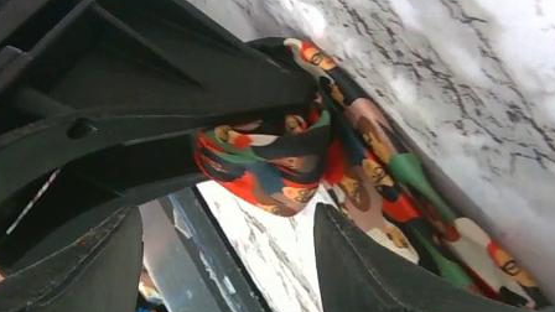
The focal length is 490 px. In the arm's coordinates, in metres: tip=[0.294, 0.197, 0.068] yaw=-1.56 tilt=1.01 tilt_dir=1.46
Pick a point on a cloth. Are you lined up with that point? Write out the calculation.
Cloth: pixel (338, 146)
Where the gripper would land if lowered straight down: (350, 152)
Offset right in the picture ≈ -0.006 m
Offset up in the picture ≈ -0.002 m
Picture right, in the arm's axes = (cos(yaw), sin(yaw)) = (cos(-1.56), sin(-1.56)) = (0.011, -1.000)
Picture up, in the arm's axes = (-sin(yaw), cos(yaw)) = (1.000, 0.011)
Move = offset right × picture right + offset up × picture up = -0.006 × (0.011, -1.000) + (-0.002) × (1.000, 0.011) = (-0.002, 0.006) m
Target = tip + move = (0.294, 0.197) + (-0.002, 0.006) = (0.292, 0.203) m
Distance to move = √((-0.002)² + 0.006²) = 0.006 m
Lined up (within 0.02 m)? 0.006 < 0.02, so yes
